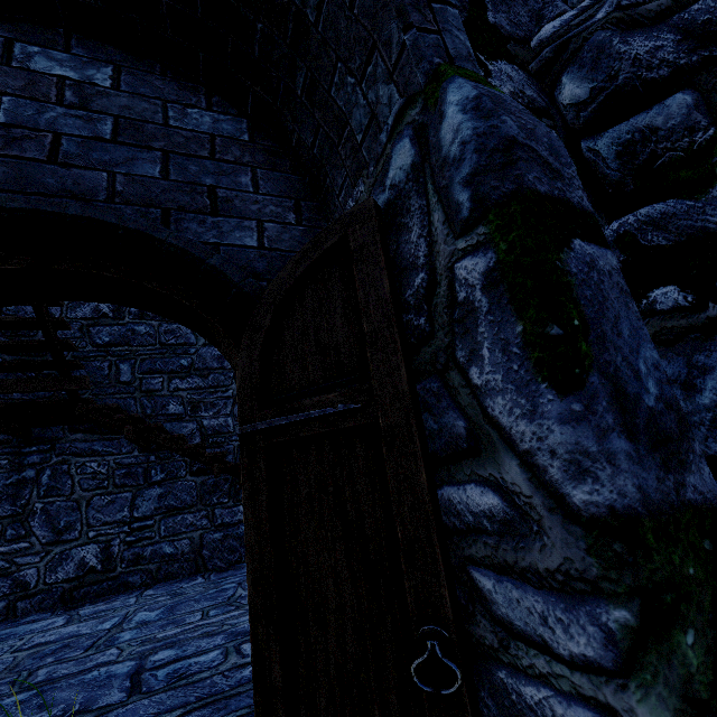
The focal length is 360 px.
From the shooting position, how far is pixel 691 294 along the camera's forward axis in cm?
124

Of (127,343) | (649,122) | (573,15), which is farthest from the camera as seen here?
(127,343)

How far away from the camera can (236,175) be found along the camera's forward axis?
6.83ft

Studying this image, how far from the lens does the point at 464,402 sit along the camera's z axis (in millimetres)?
1104

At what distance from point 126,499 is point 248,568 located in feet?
23.8

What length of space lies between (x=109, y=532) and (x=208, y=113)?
773cm

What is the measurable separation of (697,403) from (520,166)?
3.13 feet

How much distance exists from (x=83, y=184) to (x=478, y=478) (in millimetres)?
2191

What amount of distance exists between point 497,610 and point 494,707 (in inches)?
11.7

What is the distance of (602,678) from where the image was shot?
75 cm

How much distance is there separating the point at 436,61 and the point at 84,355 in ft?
29.0

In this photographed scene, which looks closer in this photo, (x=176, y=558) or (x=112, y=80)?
(x=112, y=80)

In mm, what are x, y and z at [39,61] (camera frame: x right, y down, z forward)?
(-1657, -1546, 1863)

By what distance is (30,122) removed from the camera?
1747 mm

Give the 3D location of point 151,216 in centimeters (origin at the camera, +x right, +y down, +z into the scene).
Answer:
(-105, -72, 182)

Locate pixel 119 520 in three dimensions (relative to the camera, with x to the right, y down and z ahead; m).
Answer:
(-4.63, 3.14, 6.95)

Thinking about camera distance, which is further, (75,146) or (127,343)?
(127,343)

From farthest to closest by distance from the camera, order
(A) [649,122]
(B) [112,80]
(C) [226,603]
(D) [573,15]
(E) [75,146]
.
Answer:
(C) [226,603] > (B) [112,80] > (E) [75,146] > (D) [573,15] > (A) [649,122]

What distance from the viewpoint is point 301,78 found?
72.4 inches

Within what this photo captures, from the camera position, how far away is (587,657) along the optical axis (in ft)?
2.54

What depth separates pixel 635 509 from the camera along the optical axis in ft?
2.48

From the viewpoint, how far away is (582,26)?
1534 millimetres

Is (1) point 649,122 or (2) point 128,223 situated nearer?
(1) point 649,122
